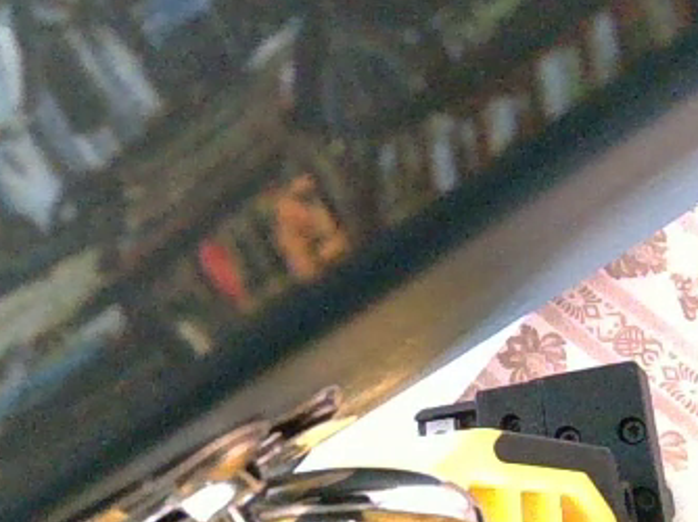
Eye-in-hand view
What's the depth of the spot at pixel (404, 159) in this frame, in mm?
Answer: ~52 millimeters
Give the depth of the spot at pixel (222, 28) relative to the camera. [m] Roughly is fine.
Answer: ~0.05 meters
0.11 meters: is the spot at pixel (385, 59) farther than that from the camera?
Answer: nope
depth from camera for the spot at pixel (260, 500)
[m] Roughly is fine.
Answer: ~0.08 meters
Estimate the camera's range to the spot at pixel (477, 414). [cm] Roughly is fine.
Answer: ~22 centimeters
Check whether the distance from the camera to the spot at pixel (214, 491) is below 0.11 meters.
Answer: yep
